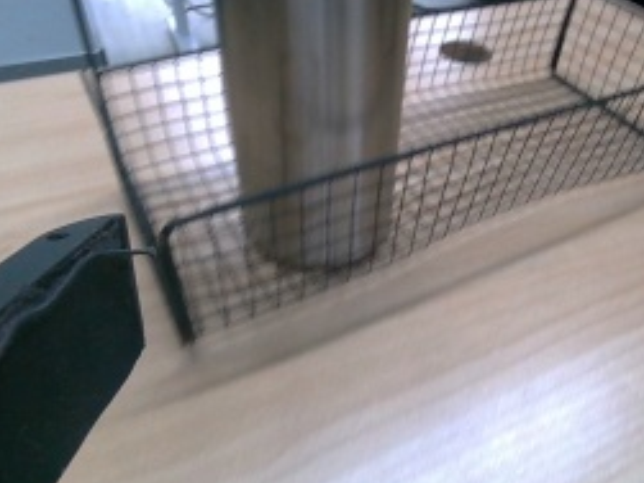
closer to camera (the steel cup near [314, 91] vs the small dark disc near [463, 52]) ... the steel cup
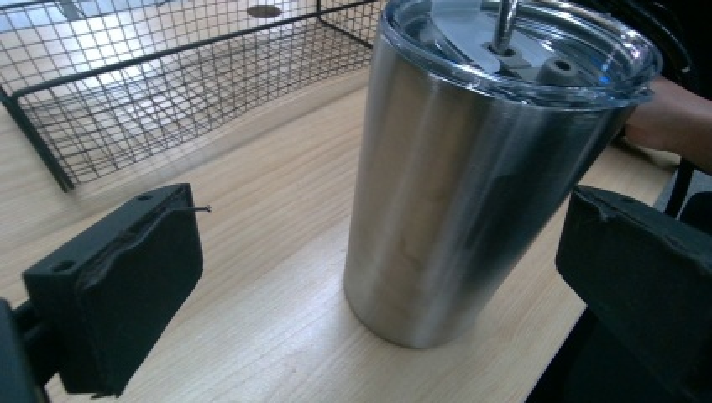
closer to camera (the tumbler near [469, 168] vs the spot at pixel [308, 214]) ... the tumbler near [469, 168]
